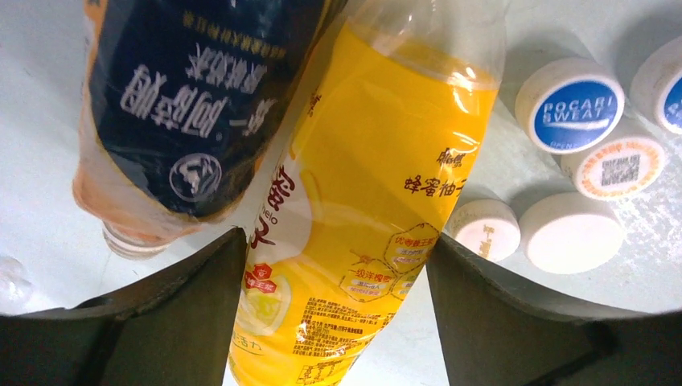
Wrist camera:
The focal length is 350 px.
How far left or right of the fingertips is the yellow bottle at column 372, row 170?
right: 1.1 cm

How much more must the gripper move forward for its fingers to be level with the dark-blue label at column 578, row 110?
1.1 cm

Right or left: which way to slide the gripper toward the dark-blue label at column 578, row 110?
right

